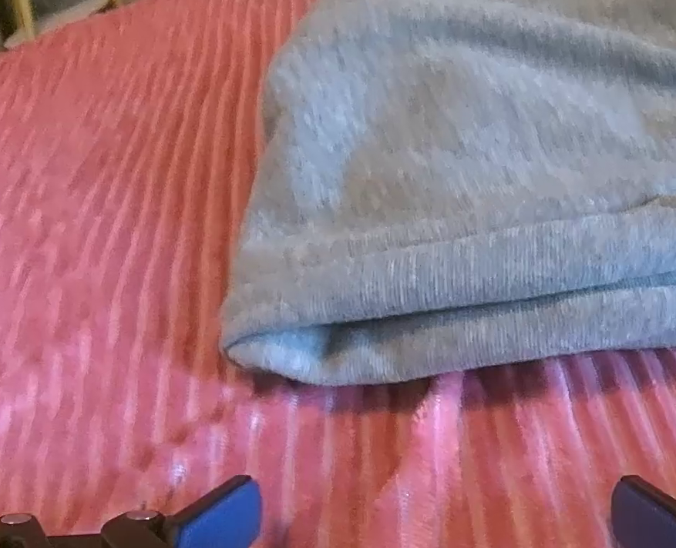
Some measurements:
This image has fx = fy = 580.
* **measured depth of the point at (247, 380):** 21.5 cm
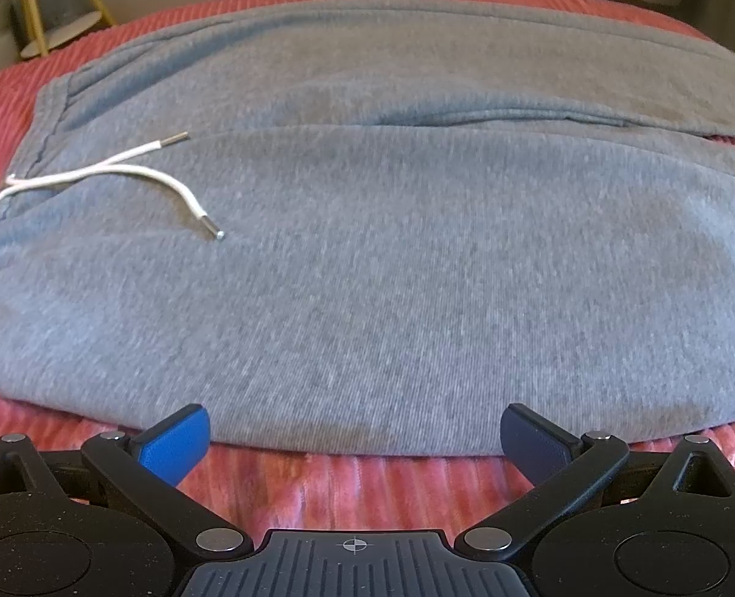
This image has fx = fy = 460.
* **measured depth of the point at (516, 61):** 38.7 cm
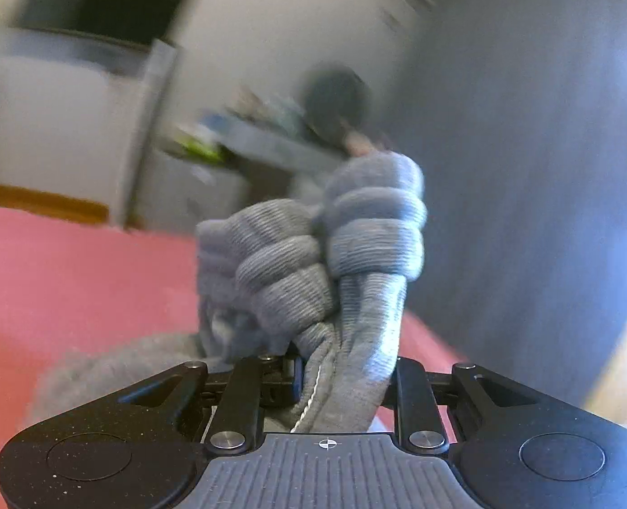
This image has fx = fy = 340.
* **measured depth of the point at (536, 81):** 105.4 cm
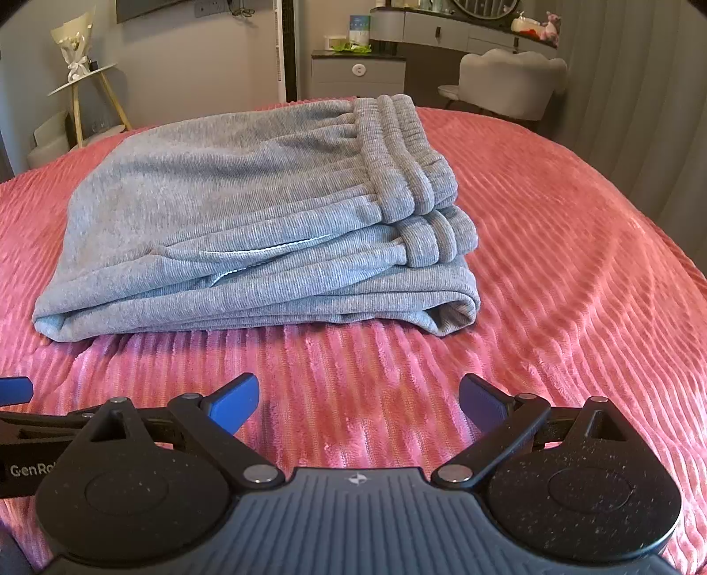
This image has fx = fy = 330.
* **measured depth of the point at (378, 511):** 4.8 cm
